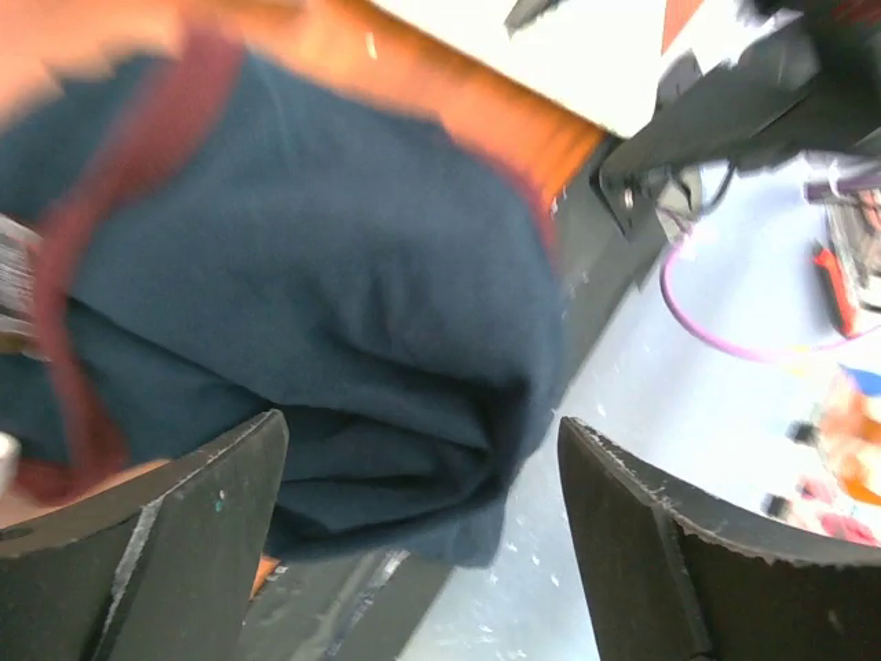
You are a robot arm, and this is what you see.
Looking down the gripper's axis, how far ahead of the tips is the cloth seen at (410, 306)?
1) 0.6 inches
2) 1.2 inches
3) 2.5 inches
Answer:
2
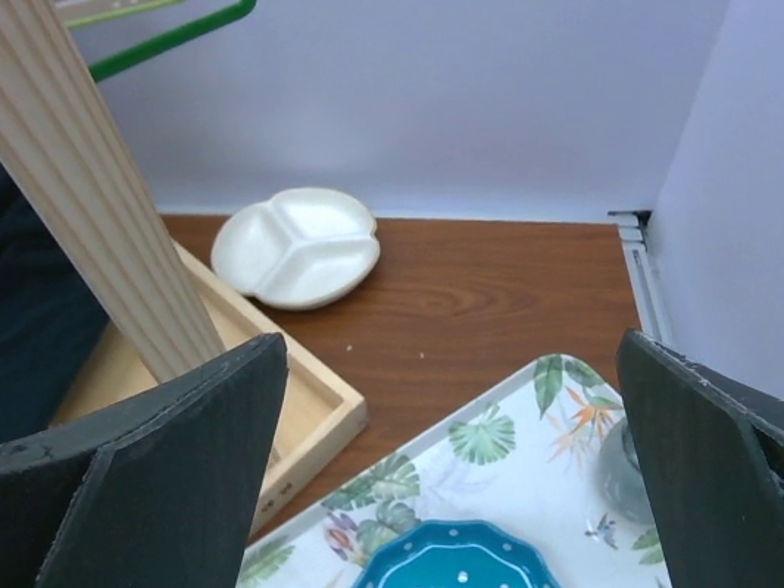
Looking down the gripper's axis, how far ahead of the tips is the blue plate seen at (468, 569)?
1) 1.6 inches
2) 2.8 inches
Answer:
1
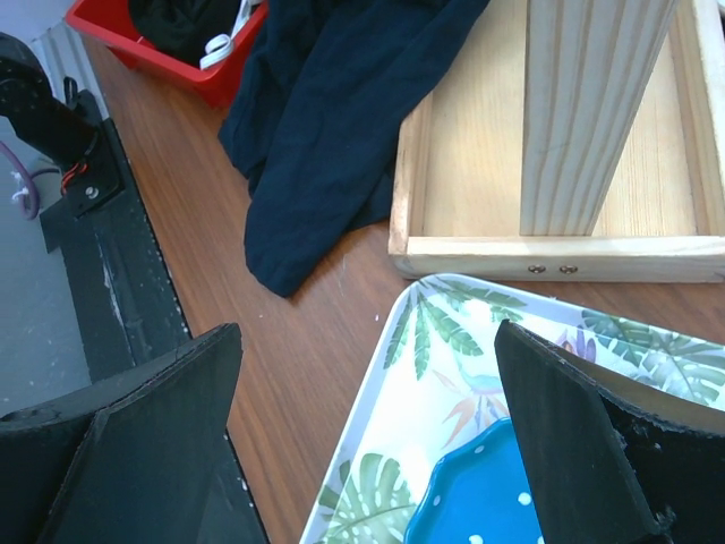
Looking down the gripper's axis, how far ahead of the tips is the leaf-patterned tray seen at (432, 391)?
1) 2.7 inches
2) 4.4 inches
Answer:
1
